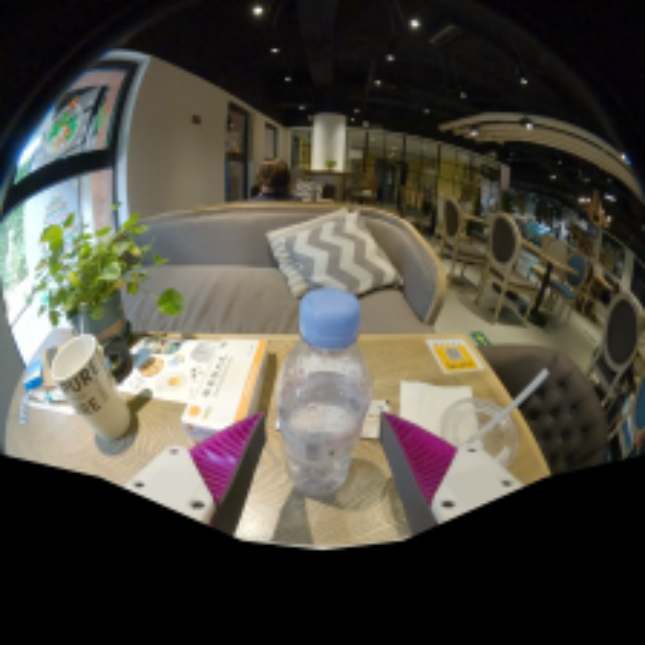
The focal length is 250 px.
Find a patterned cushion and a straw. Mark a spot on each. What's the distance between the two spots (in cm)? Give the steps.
Patterned cushion: pixel (338, 249), depth ≈ 105.4 cm
Straw: pixel (534, 384), depth ≈ 13.0 cm
Gap across the image ≈ 36.9 cm
Depth gap = 105.4 − 13.0 = 92.4 cm
Total distance = √(gap across the image² + depth gap²) = √(36.9² + 92.4²) = 99.5 cm
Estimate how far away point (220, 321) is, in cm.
90.5
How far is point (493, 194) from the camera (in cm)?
452.1
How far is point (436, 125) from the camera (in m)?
3.907
